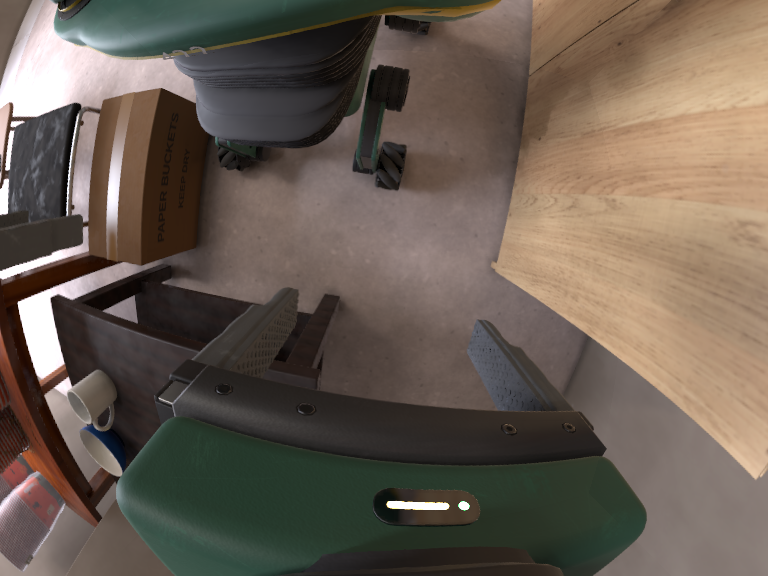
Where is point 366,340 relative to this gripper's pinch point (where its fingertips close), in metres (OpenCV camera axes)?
(-0.053, 0.135, 0.705)

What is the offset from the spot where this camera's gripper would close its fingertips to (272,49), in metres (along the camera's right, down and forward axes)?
(-0.132, -0.300, 0.075)

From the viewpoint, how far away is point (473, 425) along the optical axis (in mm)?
68

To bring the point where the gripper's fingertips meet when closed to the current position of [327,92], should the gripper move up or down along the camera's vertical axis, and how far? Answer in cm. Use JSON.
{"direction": "up", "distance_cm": 28.1}

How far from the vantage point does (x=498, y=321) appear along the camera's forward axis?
88.0 centimetres

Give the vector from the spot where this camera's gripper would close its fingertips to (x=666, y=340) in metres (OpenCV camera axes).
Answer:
(0.302, 0.035, 0.037)

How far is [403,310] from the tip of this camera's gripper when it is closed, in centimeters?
68.4

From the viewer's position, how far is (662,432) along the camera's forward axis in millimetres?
482

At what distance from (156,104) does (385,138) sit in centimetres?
58.4

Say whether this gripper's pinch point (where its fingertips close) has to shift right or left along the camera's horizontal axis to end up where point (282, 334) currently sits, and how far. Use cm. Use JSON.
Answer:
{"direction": "left", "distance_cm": 5.5}

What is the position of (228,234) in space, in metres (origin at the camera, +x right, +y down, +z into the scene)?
(-0.454, -0.156, 0.795)

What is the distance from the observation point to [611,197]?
1.106ft

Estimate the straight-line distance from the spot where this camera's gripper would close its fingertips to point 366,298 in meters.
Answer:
0.671

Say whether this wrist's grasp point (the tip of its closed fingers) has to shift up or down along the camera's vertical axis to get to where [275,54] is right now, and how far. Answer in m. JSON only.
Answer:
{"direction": "up", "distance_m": 0.293}

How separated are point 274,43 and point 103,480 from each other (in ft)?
4.273

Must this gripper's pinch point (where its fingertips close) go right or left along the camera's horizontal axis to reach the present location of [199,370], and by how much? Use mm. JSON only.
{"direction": "left", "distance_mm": 59}

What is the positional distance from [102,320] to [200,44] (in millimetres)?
508

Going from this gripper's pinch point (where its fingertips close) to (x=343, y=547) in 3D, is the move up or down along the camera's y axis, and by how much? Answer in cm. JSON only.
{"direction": "down", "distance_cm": 1.7}

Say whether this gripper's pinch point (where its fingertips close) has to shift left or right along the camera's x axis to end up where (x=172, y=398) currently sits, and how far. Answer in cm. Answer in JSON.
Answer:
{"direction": "left", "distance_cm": 6.0}

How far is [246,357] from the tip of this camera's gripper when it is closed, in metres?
0.098
